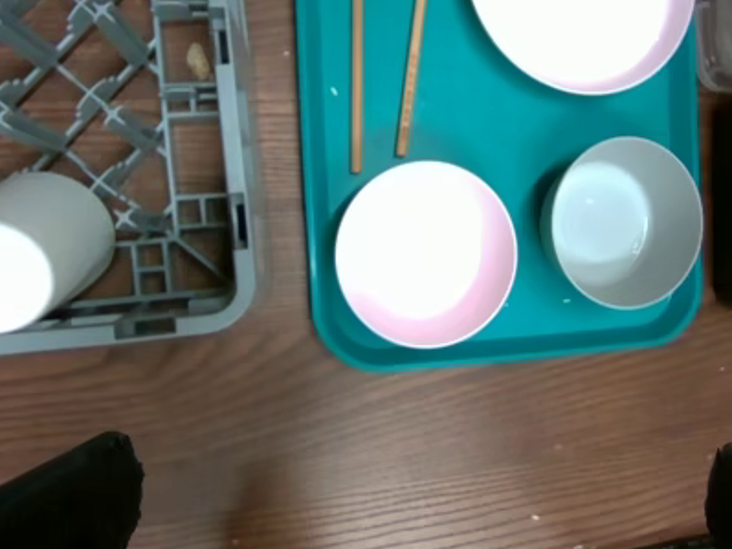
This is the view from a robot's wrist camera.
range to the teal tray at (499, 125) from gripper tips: 37.2 centimetres
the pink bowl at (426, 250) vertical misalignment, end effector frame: Down by 10.7 centimetres
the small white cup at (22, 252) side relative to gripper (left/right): Left
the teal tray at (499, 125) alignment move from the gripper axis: Right by 5.4 centimetres; down by 3.6 centimetres
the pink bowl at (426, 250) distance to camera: 41.2 centimetres
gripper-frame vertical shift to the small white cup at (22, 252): Down by 4.6 centimetres
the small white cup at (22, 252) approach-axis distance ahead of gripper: 17.3 centimetres
